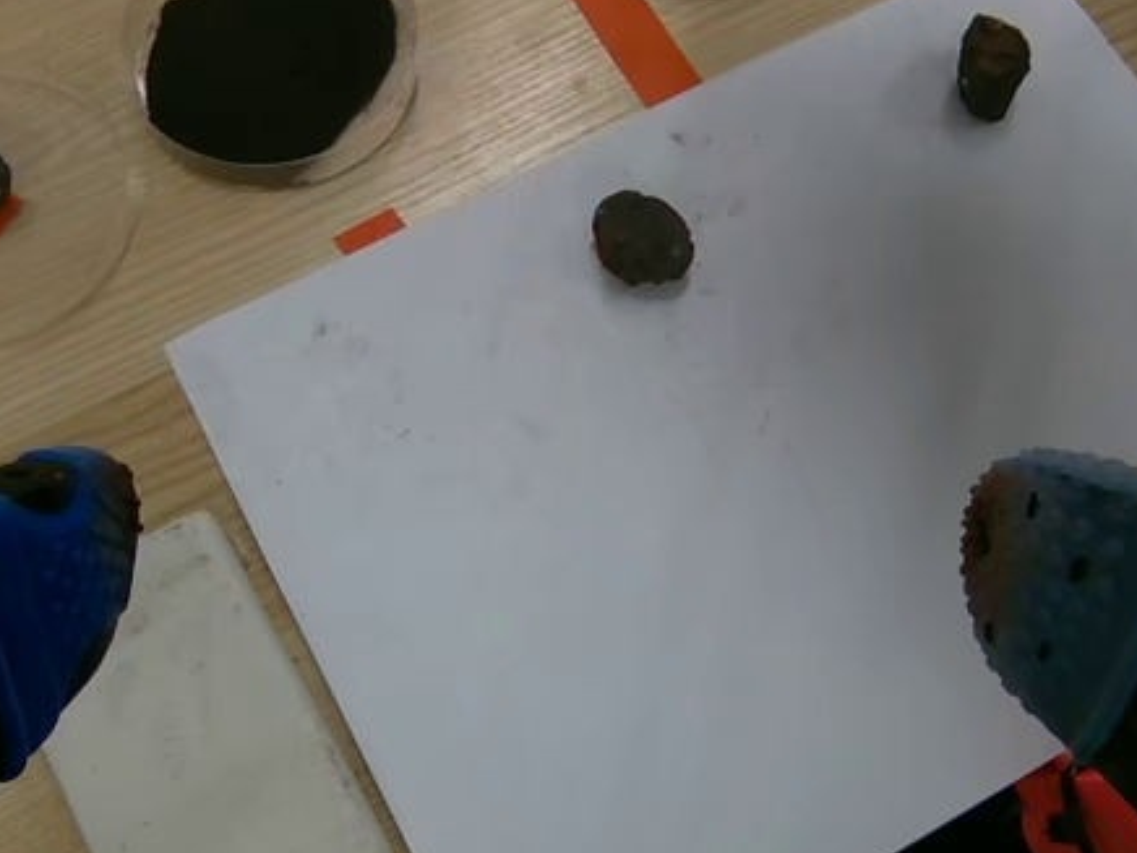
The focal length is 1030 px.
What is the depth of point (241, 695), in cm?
24.3
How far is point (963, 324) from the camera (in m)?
0.286
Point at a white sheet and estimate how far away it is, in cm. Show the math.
Pixel: (666, 541)
Endpoints: (635, 117), (974, 801)
Apparent size = sqrt((974 - 635)**2 + (801 - 117)**2) = 763 px
Actual size ~ 21.1 cm
Depth = focal length * actual size / apparent size = 1030 * 21.1 / 763 = 28.5 cm
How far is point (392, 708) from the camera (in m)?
0.258
